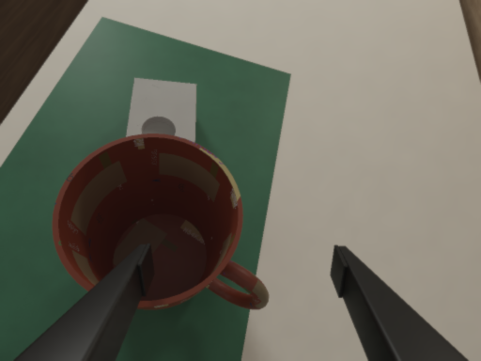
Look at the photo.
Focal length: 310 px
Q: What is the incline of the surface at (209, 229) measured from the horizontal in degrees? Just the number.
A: 85
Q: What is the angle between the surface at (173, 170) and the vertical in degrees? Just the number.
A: 4
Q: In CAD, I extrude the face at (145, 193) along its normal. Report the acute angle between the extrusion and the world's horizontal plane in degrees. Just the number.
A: 5
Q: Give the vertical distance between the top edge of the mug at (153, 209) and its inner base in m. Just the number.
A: 0.111
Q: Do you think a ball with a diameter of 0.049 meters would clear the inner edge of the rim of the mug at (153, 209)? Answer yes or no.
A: yes
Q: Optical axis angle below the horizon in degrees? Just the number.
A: 61
